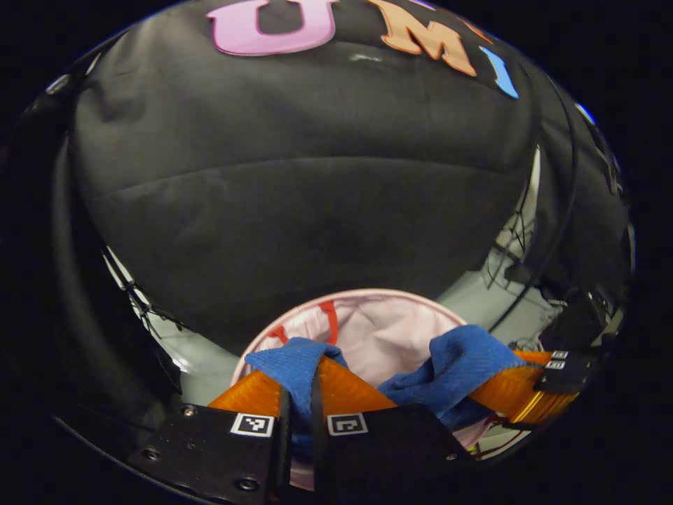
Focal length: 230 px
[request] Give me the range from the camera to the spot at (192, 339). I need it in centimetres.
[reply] 89.4 cm
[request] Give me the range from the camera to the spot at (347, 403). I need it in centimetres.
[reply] 8.0 cm
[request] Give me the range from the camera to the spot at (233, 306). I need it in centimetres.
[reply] 55.5 cm
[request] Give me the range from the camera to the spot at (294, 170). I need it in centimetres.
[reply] 41.4 cm
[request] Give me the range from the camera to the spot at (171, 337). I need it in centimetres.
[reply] 89.4 cm
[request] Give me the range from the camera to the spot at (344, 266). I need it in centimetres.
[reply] 59.9 cm
